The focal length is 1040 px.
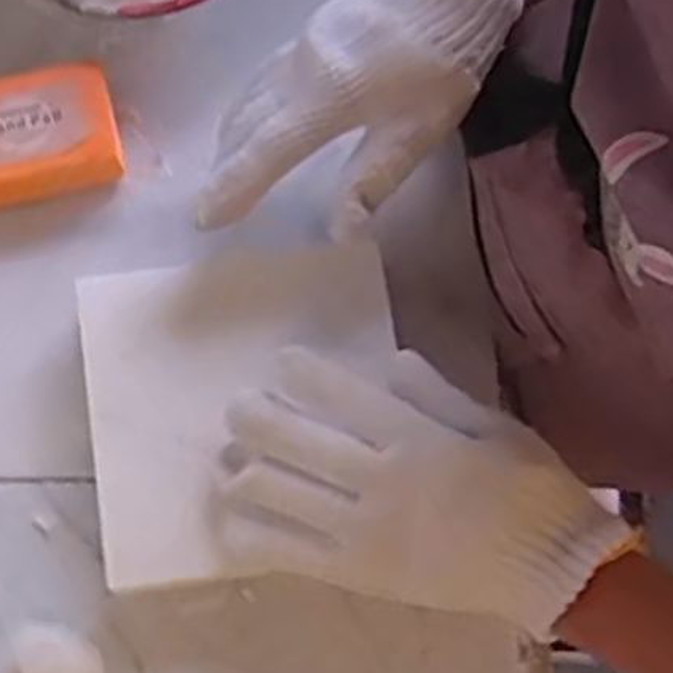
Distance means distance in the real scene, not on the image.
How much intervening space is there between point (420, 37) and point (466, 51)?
0.069 ft

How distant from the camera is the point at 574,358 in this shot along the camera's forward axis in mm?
489

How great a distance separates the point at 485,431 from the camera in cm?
46.6

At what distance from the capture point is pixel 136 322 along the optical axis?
0.497m

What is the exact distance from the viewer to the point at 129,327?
1.628ft

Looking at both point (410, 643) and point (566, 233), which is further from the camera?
point (410, 643)

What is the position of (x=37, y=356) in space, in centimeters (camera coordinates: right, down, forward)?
(-15.6, 1.0, 53.2)

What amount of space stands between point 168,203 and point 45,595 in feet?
0.702

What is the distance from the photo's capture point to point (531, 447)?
0.466 meters

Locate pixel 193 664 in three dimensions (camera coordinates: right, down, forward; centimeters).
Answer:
(-7.1, 16.4, 51.2)

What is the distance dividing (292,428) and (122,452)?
0.084m

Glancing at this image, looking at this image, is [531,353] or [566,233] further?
[531,353]

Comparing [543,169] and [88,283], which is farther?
[88,283]

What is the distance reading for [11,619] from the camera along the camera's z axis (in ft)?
1.662

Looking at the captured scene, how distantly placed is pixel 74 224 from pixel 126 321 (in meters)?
0.088

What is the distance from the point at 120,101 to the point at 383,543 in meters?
0.287

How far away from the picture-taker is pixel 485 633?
53.5 centimetres

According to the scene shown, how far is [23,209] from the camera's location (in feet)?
1.818

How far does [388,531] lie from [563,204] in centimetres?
15.9

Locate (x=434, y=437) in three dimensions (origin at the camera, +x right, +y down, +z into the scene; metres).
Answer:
(0.043, 0.045, 0.460)

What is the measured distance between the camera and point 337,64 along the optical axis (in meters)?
0.463
